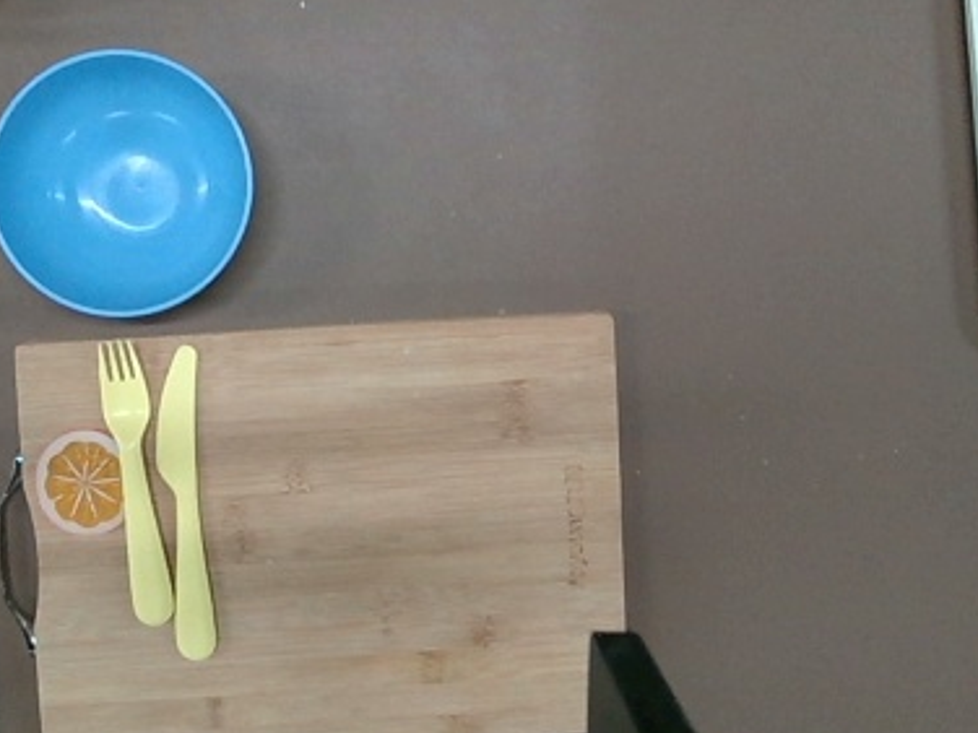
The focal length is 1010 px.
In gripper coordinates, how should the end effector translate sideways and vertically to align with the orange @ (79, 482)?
Aligning the claw with the orange @ (79, 482) in gripper coordinates takes 143 mm to the left and 86 mm down.
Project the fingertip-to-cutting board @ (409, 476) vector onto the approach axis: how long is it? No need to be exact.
Something like 388 mm.
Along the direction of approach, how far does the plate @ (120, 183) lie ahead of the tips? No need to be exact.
Close to 396 mm.
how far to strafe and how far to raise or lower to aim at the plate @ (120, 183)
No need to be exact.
Shift it 119 mm to the left and 77 mm up.
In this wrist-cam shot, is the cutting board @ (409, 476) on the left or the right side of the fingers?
The cutting board @ (409, 476)? right.
